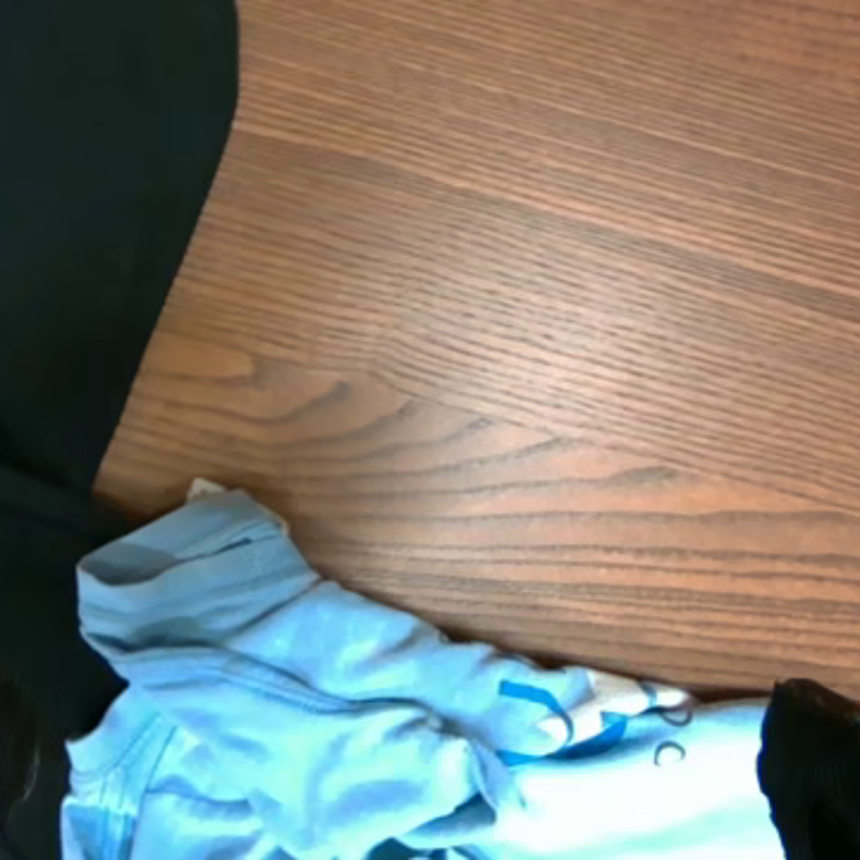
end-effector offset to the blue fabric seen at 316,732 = 3.2 cm to the left, then 17.5 cm down, then 15.7 cm forward
